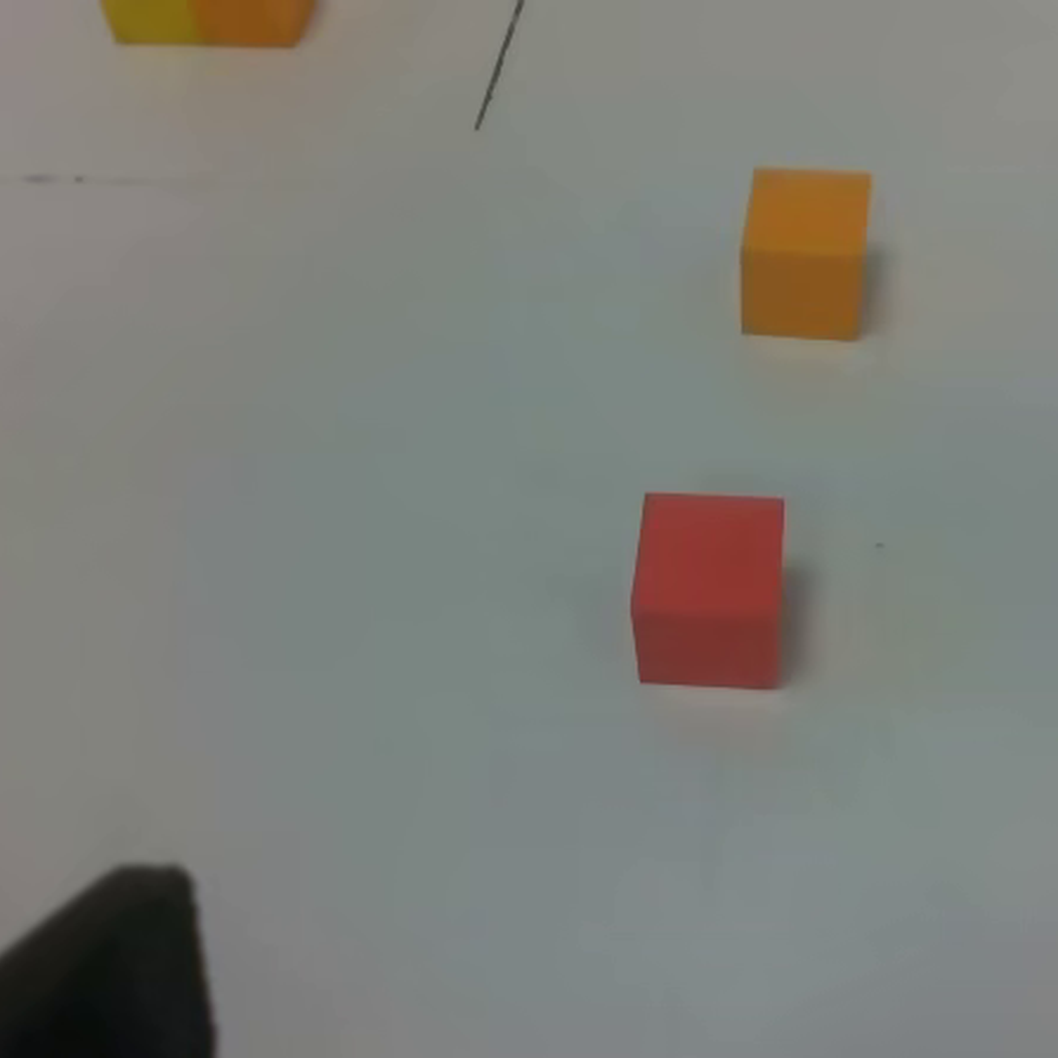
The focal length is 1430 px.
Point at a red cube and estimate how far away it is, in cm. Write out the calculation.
Location: (709, 589)
Edge pixels: (704, 685), (711, 494)
Apparent span = sqrt((711 - 704)**2 + (685 - 494)**2) = 191 px
Actual span ~ 5.4 cm
Distance = focal length * actual span / apparent span = 1430 * 5.4 / 191 = 40.4 cm
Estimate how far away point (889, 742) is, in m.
0.401
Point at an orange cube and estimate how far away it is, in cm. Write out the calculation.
Location: (806, 251)
Edge pixels: (800, 339), (808, 171)
Apparent span = sqrt((808 - 800)**2 + (339 - 171)**2) = 168 px
Actual span ~ 5.6 cm
Distance = focal length * actual span / apparent span = 1430 * 5.6 / 168 = 47.7 cm
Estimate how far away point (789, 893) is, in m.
0.374
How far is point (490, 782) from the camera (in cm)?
39.6
